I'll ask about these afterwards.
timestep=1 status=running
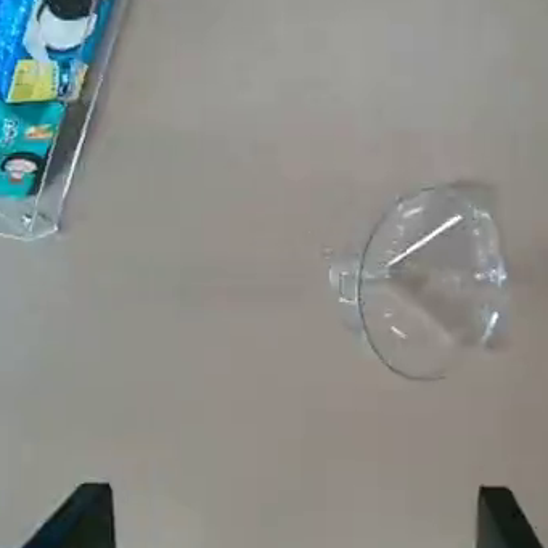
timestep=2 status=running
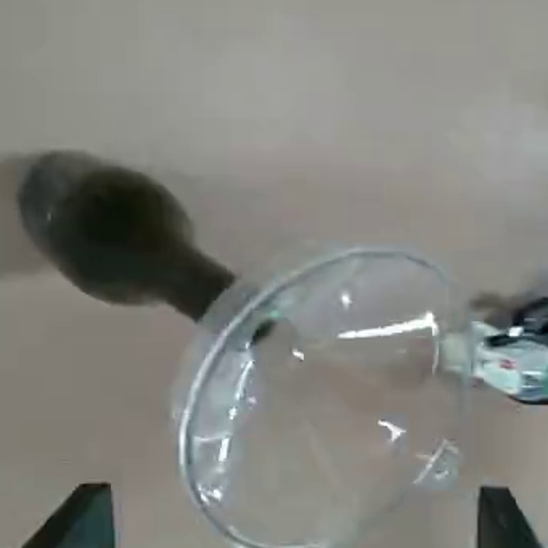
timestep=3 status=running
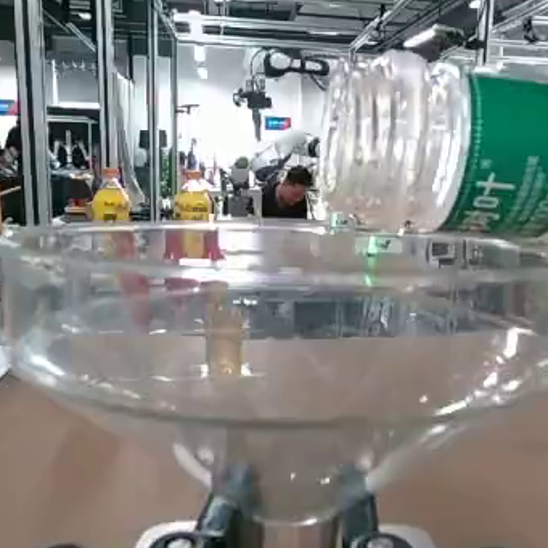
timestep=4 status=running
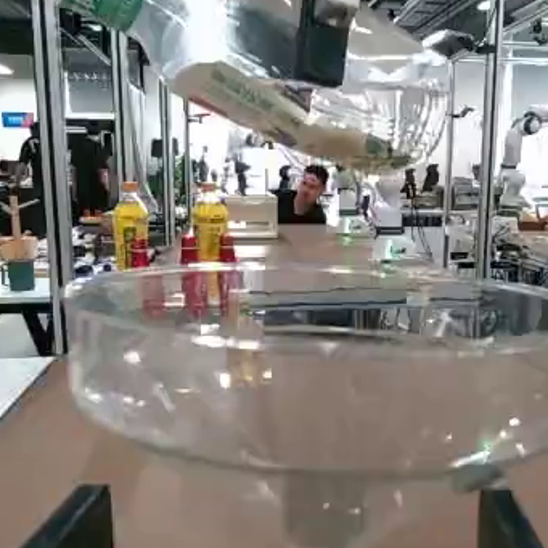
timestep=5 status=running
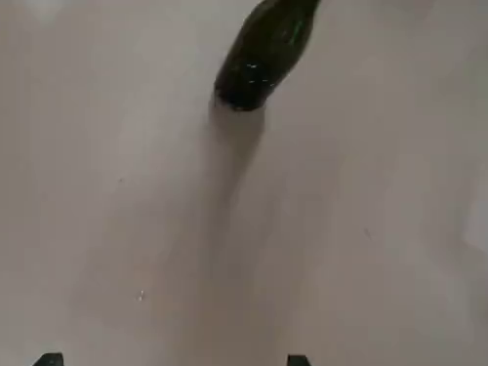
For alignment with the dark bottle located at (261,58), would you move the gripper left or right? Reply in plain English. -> For the dark bottle located at (261,58), it's right.
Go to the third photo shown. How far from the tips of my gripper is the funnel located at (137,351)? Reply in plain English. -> Something like 0.073 m.
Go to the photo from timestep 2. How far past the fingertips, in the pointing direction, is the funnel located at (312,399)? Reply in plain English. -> Approx. 0.060 m.
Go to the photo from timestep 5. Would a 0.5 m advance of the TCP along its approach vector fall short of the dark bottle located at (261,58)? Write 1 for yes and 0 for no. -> 0
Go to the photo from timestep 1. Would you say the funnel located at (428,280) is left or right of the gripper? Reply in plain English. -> right
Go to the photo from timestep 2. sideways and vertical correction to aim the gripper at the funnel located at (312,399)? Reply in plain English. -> 0.000 m right and 0.007 m up in the gripper frame.
